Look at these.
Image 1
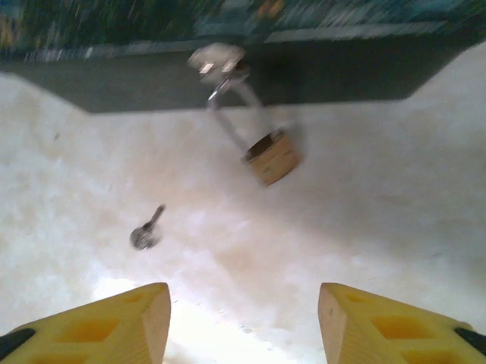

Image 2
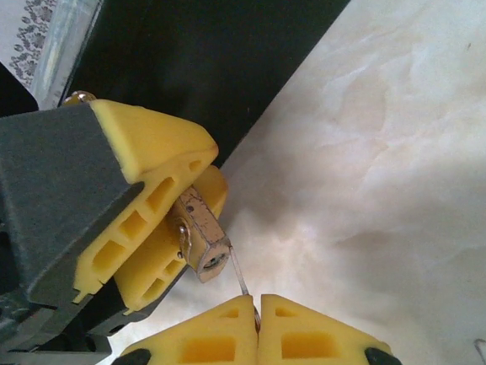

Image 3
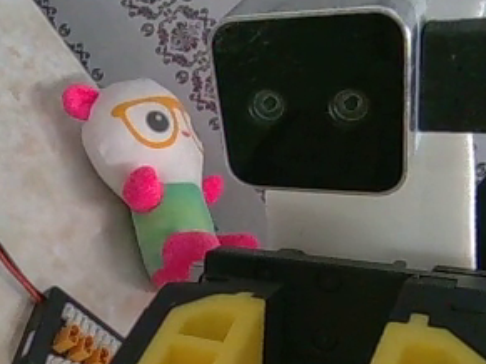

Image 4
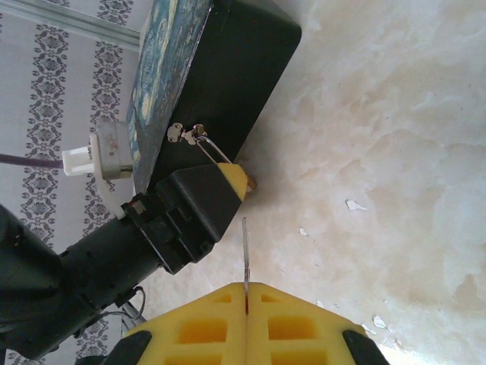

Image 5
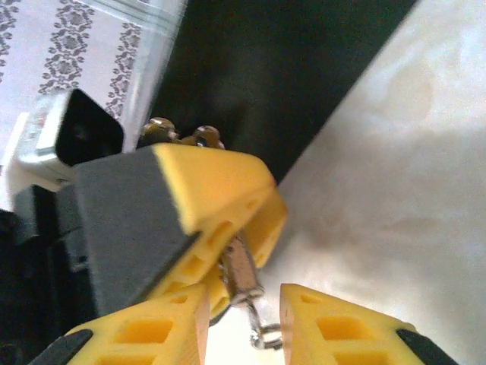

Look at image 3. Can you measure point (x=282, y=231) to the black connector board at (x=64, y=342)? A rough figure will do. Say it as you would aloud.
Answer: twenty-eight centimetres
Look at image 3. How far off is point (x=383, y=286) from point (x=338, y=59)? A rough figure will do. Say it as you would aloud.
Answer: five centimetres
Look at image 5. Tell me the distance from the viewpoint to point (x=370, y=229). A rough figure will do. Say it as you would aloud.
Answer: twelve centimetres
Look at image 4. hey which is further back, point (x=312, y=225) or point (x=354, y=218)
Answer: point (x=312, y=225)
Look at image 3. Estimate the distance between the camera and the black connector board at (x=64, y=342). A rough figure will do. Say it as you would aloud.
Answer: forty-one centimetres
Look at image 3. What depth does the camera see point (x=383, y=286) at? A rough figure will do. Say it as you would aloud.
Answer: sixteen centimetres
